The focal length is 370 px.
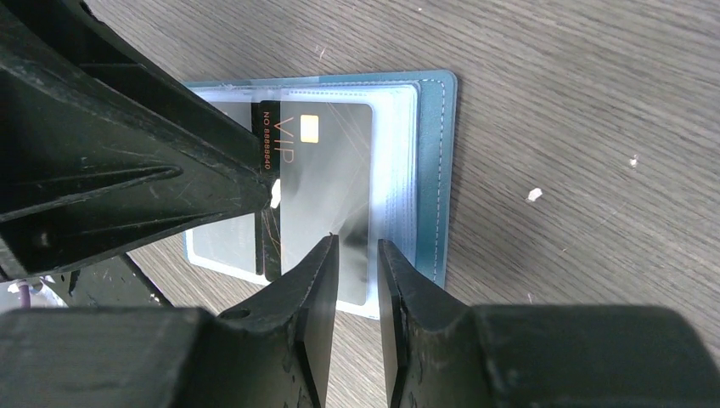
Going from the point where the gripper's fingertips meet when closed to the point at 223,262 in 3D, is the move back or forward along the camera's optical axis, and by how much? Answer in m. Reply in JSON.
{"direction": "forward", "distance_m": 0.049}

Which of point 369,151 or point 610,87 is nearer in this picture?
point 610,87

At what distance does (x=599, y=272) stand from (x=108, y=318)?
134mm

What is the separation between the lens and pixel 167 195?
129 millimetres

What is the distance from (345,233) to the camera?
15.4 cm

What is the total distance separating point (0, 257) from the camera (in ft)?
0.344

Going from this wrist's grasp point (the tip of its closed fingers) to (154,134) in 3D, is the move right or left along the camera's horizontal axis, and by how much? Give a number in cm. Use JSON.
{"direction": "left", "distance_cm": 6.4}

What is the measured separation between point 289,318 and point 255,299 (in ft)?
0.060

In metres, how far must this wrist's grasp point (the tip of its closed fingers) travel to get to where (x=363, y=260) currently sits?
0.007

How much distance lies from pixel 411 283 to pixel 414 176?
5.1 centimetres

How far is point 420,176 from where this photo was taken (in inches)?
5.36

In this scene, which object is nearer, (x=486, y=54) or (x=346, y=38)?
(x=486, y=54)

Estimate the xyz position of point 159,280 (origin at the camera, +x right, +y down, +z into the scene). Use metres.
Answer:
(-0.141, 0.052, 0.254)

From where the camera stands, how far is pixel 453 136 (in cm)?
13.1

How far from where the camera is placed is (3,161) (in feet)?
0.342

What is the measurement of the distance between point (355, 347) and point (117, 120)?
13.5cm

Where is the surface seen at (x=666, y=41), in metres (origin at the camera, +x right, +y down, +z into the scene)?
(0.085, -0.046, 0.102)

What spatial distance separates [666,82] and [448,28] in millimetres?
68

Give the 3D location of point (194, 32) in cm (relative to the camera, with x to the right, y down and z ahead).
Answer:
(-8.9, -9.2, 19.3)

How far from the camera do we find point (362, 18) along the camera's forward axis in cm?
14.5

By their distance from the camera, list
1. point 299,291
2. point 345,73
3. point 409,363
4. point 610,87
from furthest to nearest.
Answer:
point 345,73 → point 610,87 → point 299,291 → point 409,363

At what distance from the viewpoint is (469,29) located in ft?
0.415

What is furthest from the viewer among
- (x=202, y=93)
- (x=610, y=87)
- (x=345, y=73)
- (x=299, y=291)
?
(x=202, y=93)

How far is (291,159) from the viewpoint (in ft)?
0.526

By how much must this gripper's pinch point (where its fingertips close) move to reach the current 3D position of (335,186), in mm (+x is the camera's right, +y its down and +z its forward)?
(-8, -25, 2)

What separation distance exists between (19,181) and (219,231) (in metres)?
0.093

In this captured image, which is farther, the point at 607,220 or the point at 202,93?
the point at 202,93
